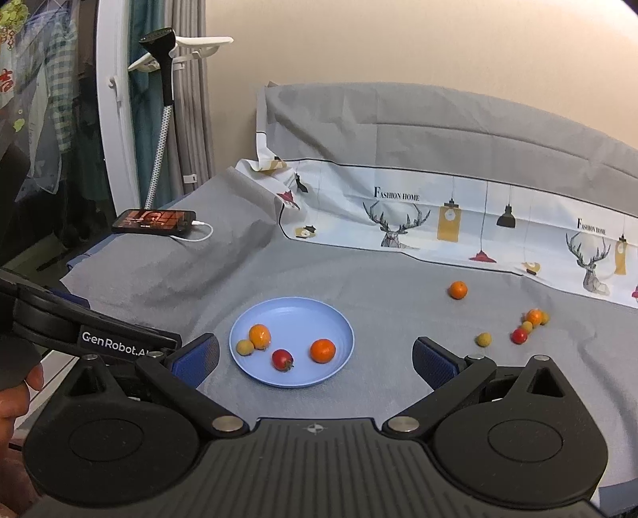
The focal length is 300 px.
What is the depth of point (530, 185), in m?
0.618
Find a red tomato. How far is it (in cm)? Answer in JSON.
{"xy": [282, 358], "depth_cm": 41.2}
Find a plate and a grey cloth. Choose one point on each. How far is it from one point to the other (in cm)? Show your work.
Plate: at (295, 320), depth ≈ 50.5 cm
Grey cloth: at (382, 124), depth ≈ 71.6 cm
Gap in the image plane ≈ 51.4 cm
Depth gap = 71.6 - 50.5 = 21.1 cm
Distance = √(gap in the image plane² + depth gap²) = √(51.4² + 21.1²) = 55.6 cm
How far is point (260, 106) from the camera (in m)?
0.739
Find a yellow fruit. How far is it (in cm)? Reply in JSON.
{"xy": [483, 338], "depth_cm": 44.7}
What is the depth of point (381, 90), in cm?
69.5
